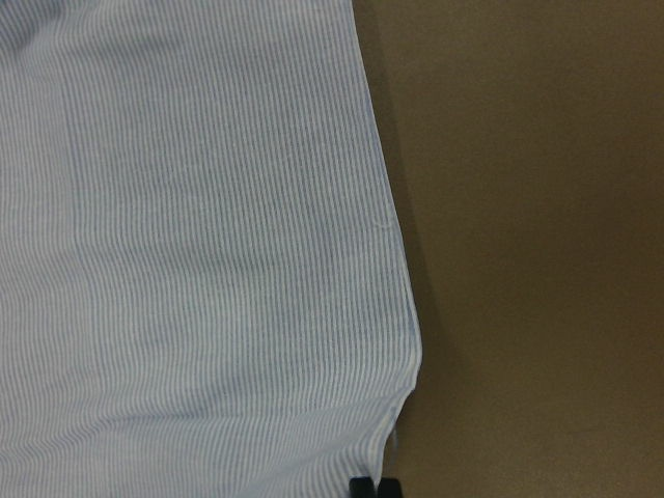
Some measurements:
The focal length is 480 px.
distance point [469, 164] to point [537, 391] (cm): 11
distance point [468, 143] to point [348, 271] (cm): 8
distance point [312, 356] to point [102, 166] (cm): 14
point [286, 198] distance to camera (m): 0.22
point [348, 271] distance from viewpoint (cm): 22
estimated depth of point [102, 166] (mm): 233
